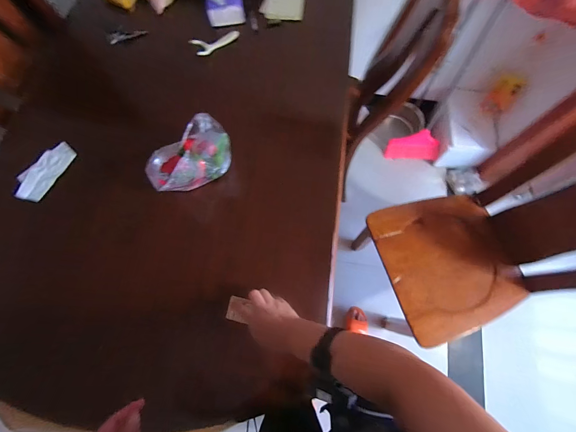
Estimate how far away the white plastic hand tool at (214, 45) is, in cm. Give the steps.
Edges: (188, 43), (239, 32)
Actual size across the line of sight ~ 14.5 cm
Apparent size = sqrt((239 - 188)**2 + (43 - 32)**2) = 52 px
Focal length ~ 270 px
Depth = focal length * actual size / apparent size = 270 * 14.5 / 52 = 75.3 cm
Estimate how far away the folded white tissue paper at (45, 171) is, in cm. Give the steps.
Edges: (17, 198), (70, 146)
Actual size across the line of sight ~ 18.6 cm
Apparent size = sqrt((70 - 17)**2 + (198 - 146)**2) = 74 px
Depth = focal length * actual size / apparent size = 270 * 18.6 / 74 = 67.9 cm
